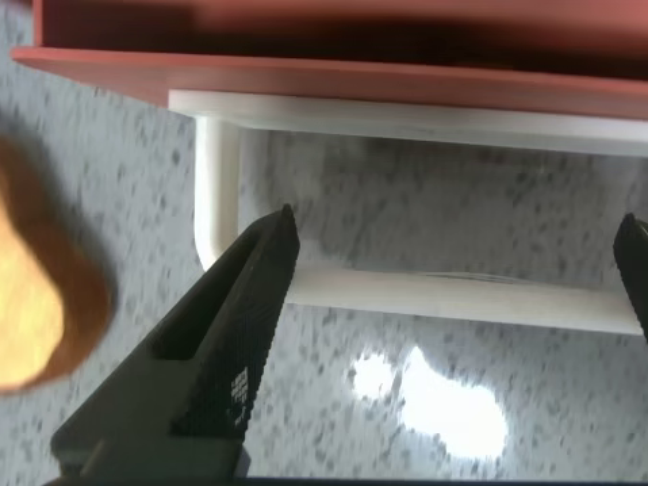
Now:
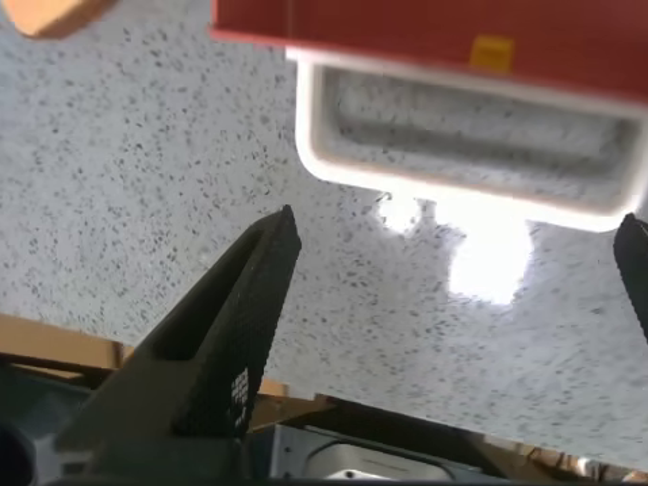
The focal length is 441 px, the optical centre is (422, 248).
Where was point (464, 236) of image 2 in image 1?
out of view
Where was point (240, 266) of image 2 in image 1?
on the gripper
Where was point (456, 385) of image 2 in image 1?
out of view
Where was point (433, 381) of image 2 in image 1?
out of view
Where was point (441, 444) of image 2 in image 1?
out of view
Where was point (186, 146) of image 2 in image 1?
out of view
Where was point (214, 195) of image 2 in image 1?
out of view
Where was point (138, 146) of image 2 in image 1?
out of view
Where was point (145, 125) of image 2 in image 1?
out of view
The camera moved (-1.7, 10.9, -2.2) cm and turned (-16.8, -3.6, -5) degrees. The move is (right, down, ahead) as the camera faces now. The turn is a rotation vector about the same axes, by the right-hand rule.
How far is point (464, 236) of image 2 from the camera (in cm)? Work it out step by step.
Match in image 1: out of view, so can't triangulate
Depth ≈ 23.9 cm
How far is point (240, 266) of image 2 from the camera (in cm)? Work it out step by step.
Match in image 1: it moves with the camera, so can't triangulate
Depth ≈ 9.6 cm
